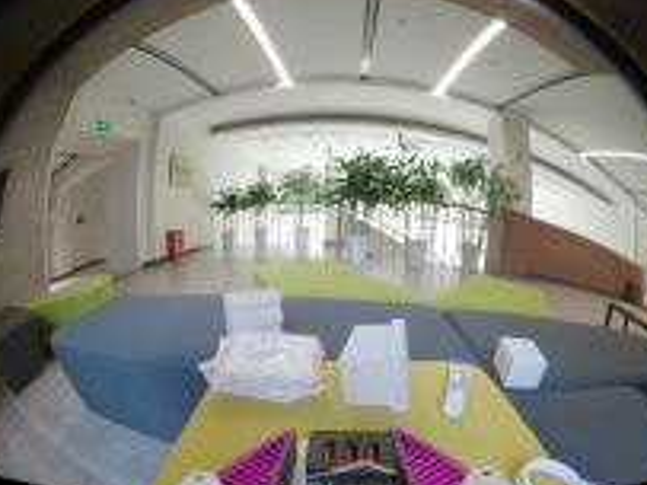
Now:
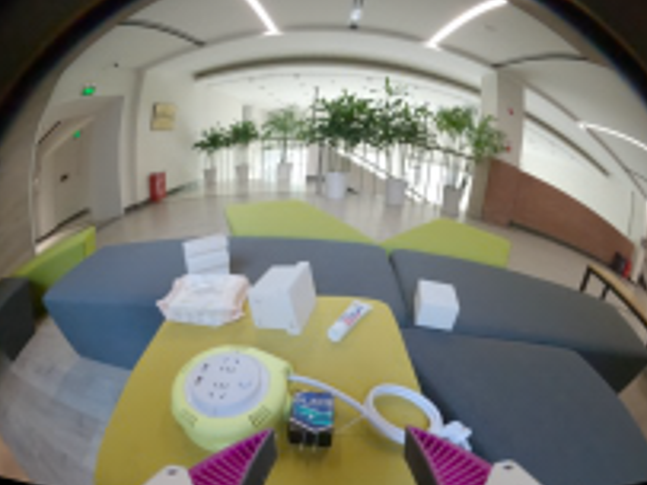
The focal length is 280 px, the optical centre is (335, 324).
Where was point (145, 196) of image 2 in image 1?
[163, 253]
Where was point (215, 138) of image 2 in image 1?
[232, 199]
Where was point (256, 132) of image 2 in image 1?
[273, 194]
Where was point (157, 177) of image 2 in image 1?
[176, 234]
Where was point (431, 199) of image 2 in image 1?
[449, 259]
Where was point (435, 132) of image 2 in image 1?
[449, 188]
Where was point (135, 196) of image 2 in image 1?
[153, 251]
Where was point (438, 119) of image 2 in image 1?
[451, 173]
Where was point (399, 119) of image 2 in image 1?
[415, 176]
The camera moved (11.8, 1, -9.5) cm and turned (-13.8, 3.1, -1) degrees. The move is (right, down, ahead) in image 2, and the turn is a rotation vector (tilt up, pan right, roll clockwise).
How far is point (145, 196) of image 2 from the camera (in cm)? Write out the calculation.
Match in image 1: (163, 253)
Lens distortion: too large to triangulate
Depth ≈ 373.3 cm
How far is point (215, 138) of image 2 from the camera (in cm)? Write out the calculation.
Match in image 1: (232, 199)
Lens distortion: too large to triangulate
Depth ≈ 455.8 cm
